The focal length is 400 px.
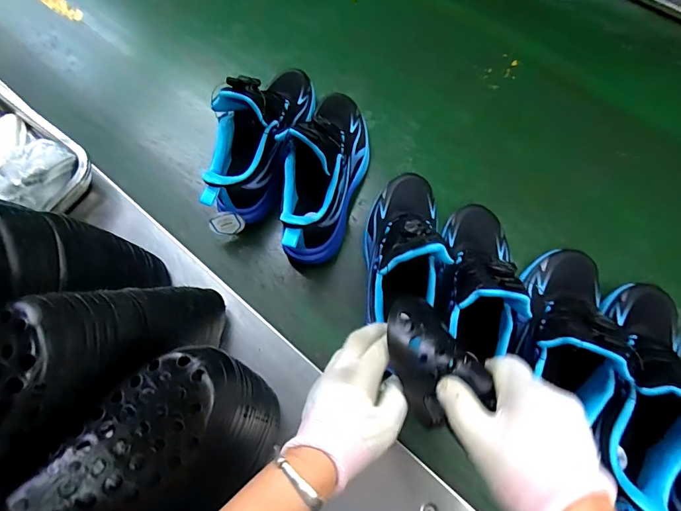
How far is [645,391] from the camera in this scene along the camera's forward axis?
0.36 metres

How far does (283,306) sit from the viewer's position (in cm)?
54.9

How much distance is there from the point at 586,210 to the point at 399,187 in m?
0.30

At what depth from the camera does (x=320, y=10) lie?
0.73 m

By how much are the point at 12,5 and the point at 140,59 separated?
0.43m

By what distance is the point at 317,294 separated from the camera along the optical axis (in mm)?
564

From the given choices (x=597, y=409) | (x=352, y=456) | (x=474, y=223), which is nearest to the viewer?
(x=352, y=456)

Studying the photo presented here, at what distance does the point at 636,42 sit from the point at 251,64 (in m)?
0.63

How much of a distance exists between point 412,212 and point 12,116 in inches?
24.77

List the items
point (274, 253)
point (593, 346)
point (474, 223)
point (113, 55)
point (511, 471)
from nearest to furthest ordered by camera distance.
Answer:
1. point (511, 471)
2. point (593, 346)
3. point (474, 223)
4. point (274, 253)
5. point (113, 55)

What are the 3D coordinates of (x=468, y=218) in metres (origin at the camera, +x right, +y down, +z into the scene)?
(0.163, -0.047, 0.516)

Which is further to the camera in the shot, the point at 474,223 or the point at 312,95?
the point at 312,95

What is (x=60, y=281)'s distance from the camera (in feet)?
1.21

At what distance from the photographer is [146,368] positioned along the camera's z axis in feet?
0.99

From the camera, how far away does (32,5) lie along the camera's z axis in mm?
902

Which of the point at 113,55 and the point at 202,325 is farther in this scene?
the point at 113,55

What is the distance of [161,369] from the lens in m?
0.30

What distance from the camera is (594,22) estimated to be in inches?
26.25

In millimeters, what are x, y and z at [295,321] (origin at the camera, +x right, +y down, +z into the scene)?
(-61, 90, 550)

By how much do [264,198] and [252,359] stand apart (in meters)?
0.22

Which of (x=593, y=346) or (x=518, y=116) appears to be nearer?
(x=593, y=346)

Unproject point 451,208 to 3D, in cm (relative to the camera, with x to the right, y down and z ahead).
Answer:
(15.5, -6.6, 56.5)

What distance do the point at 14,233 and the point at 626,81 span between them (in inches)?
33.67
